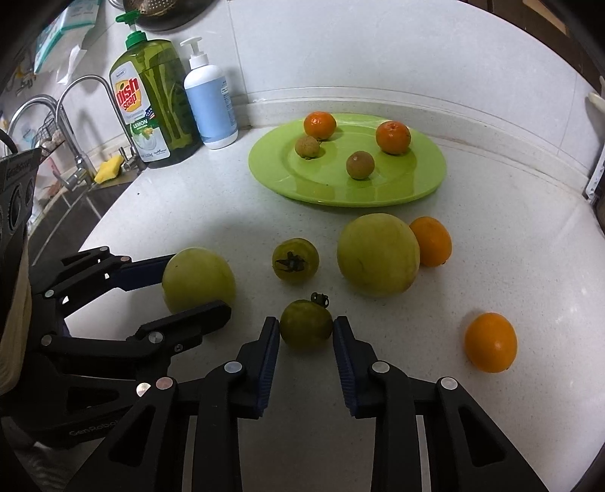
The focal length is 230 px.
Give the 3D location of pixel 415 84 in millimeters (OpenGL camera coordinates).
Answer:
(162, 260, -243)

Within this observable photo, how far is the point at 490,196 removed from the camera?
0.200 meters

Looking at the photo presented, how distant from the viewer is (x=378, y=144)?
24.1 centimetres

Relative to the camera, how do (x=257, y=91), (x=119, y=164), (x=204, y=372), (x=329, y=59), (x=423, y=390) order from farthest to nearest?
(x=119, y=164) → (x=257, y=91) → (x=329, y=59) → (x=204, y=372) → (x=423, y=390)

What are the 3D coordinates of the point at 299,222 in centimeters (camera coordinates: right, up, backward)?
(-0.5, 3.2, -19.5)

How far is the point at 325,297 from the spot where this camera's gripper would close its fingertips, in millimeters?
19

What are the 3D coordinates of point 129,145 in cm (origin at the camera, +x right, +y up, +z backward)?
(-44.3, 28.8, -41.0)

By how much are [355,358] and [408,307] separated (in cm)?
7.3

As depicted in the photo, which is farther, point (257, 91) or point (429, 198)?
point (257, 91)

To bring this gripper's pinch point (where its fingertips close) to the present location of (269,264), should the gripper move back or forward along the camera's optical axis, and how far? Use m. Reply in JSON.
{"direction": "forward", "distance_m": 0.042}

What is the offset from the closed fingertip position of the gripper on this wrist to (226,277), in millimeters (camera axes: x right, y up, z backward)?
(-48, 26, -4)

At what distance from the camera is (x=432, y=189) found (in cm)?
17.9

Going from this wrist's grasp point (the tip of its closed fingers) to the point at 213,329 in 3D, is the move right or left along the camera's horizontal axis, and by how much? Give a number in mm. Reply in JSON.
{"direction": "left", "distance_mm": 54}

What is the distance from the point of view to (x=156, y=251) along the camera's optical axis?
0.195m

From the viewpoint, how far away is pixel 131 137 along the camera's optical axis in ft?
0.877

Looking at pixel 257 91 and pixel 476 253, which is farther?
pixel 257 91

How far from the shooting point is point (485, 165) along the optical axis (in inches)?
9.42

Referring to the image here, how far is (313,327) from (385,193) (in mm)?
129

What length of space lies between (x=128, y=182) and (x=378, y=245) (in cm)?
49.2

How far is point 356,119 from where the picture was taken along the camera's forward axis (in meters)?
0.291

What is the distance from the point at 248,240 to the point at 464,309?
17.4 centimetres

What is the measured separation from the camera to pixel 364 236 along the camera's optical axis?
0.122 meters

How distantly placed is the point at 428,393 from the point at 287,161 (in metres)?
0.248

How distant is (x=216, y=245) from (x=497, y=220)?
27.5cm

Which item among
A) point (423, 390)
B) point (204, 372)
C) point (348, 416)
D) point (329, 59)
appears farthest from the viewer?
point (329, 59)

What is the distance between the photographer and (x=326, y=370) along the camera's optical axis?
0.400ft

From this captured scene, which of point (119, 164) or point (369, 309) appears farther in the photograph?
point (119, 164)
